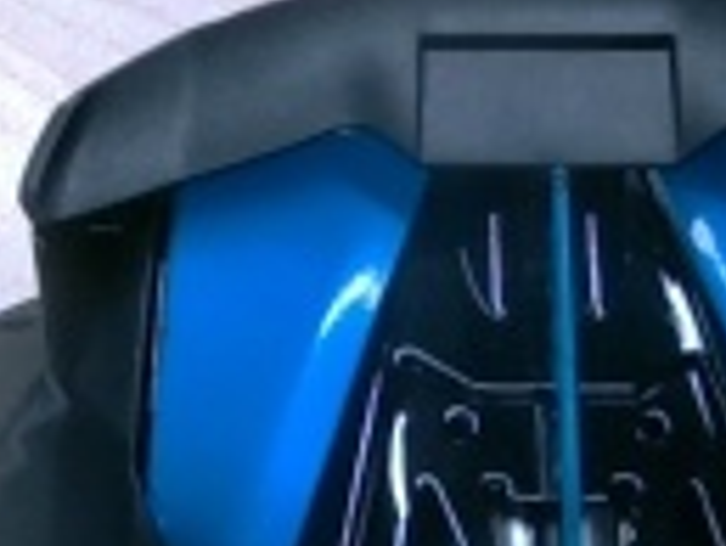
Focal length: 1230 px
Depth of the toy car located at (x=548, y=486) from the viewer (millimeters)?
The camera is 74 millimeters from the toy car located at (x=548, y=486).

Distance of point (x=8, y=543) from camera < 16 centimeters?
Yes

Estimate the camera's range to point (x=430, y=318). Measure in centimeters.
Approximately 7.6 centimeters.

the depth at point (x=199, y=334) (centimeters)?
It's roughly 7.7 centimeters from the lens.

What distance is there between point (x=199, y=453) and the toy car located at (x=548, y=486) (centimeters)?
That's roughly 2.2 centimeters.

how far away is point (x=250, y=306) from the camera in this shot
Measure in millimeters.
I'd estimate 77 millimeters.

